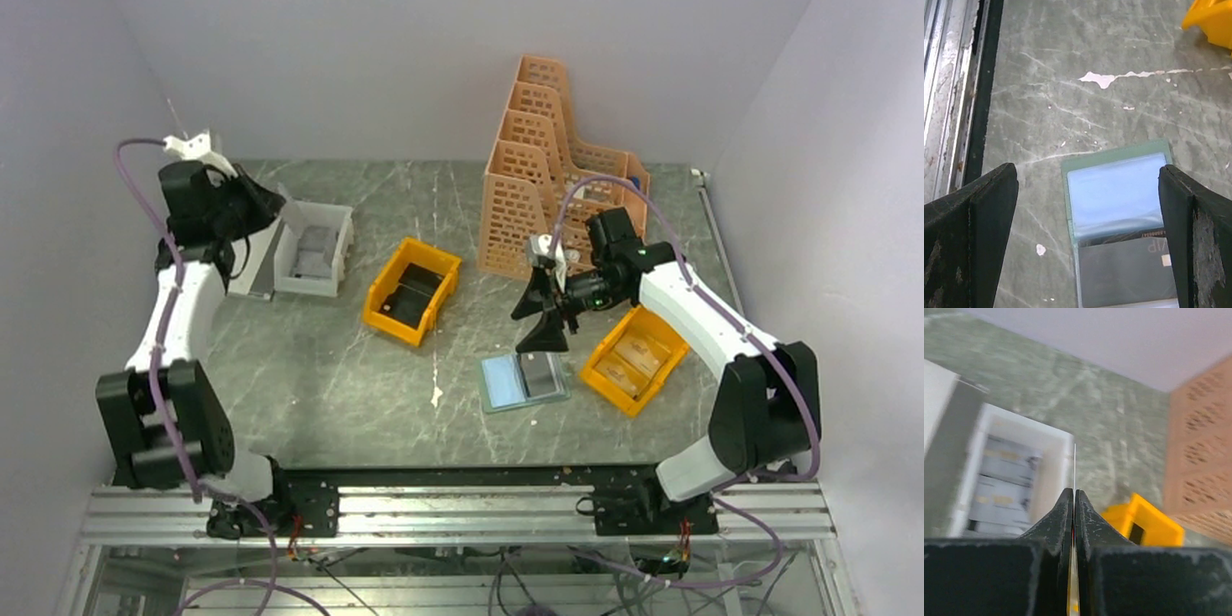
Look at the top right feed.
The sideways correction needed to align the end effector with the card holder at (1124, 242) is 0.023 m to the right.
To center on the dark card at (1127, 269), the arm must translate right.
In this image, the depth of the card holder at (1124, 242) is roughly 0.276 m.
